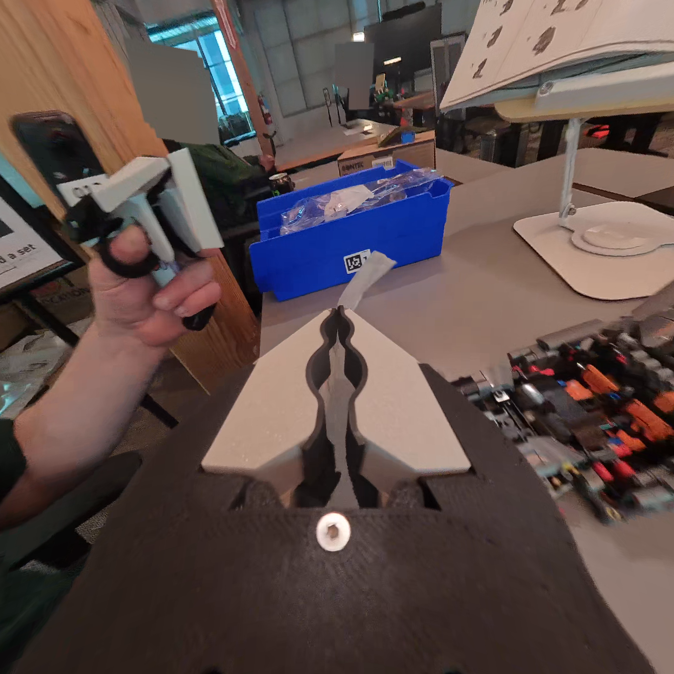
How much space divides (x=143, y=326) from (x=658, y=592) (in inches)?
15.67

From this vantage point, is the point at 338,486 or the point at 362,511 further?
the point at 338,486

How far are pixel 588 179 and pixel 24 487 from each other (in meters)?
0.942

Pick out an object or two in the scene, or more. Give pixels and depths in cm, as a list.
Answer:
- partly built dark Lego car [583,412]: 18.1 cm
- blue bin [350,233]: 38.4 cm
- wooden pillar [73,91]: 38.7 cm
- grey table [474,321]: 32.2 cm
- pale grey strip [366,275]: 15.7 cm
- white stand [601,248]: 35.0 cm

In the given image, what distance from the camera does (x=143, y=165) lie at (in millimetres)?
170

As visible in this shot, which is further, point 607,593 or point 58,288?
point 58,288

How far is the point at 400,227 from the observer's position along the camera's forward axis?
39.2 centimetres

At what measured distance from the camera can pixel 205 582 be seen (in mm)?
43

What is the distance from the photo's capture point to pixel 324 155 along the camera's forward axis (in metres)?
1.573

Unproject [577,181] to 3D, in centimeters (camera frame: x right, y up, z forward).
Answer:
(44.5, 28.7, 52.2)

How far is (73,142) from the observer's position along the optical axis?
240 millimetres

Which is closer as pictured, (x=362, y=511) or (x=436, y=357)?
(x=362, y=511)

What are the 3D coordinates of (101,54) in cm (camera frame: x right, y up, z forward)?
(-35.9, 43.0, 43.1)

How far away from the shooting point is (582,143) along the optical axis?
236.8 centimetres

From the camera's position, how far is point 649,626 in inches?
5.52

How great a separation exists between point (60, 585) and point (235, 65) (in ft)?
17.184

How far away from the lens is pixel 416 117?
4327mm

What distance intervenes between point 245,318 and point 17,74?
1.637 ft
